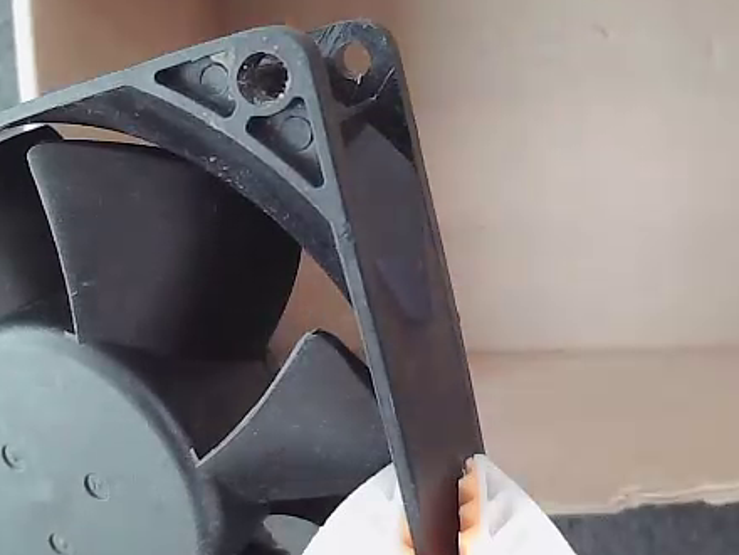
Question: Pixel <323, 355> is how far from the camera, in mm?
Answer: About 138mm from the camera.

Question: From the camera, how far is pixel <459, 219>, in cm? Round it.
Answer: 26cm or so.

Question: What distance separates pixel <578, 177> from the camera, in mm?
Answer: Approximately 241mm.

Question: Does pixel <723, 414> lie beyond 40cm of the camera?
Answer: No.

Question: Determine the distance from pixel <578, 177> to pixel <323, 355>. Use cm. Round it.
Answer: Around 13cm, point to point.

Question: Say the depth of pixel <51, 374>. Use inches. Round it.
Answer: 6in or so.

